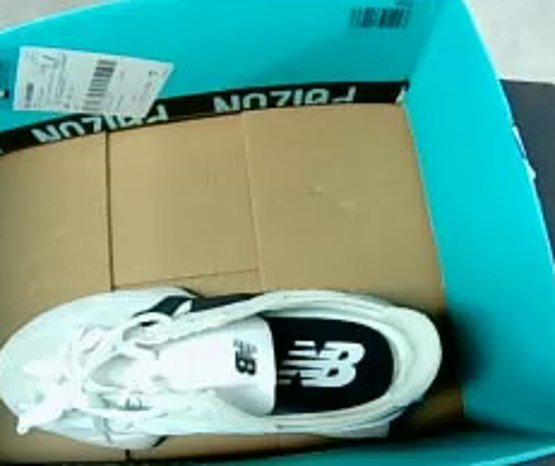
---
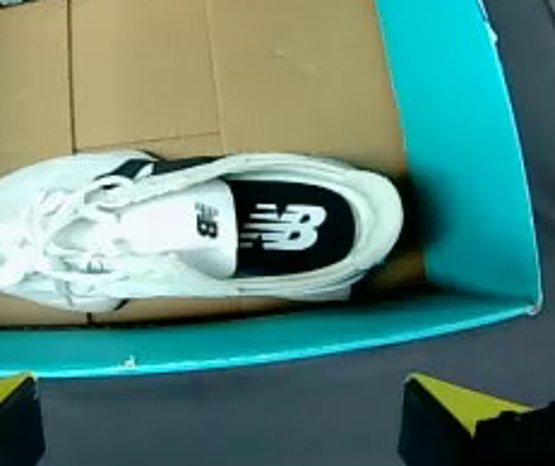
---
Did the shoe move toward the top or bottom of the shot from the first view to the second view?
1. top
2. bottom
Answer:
1. top
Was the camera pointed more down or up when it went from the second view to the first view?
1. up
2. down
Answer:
1. up
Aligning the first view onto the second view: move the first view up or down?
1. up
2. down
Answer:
1. up
